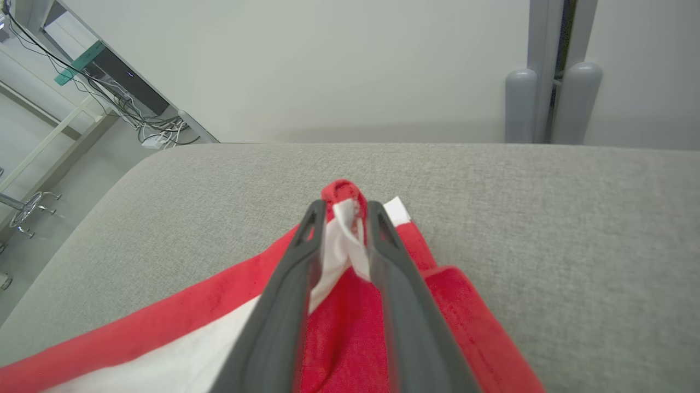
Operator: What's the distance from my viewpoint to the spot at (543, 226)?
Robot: Roughly 15.7 centimetres.
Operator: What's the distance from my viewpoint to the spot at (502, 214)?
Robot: Roughly 17.1 centimetres.
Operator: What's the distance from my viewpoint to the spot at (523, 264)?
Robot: Roughly 14.7 centimetres.
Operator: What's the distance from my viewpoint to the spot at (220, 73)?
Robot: Roughly 60.3 centimetres.
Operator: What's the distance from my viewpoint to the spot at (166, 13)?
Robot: Roughly 51.1 centimetres.
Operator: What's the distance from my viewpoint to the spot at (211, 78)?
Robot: Roughly 62.5 centimetres.
